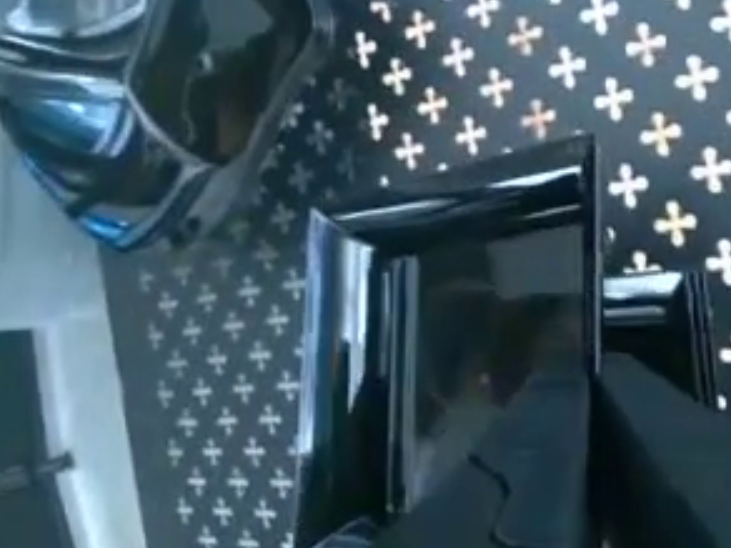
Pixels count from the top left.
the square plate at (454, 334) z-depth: 5 in.
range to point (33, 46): 8 in.
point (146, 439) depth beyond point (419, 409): 4 in.
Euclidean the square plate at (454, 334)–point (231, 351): 4 in.
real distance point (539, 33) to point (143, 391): 6 in.
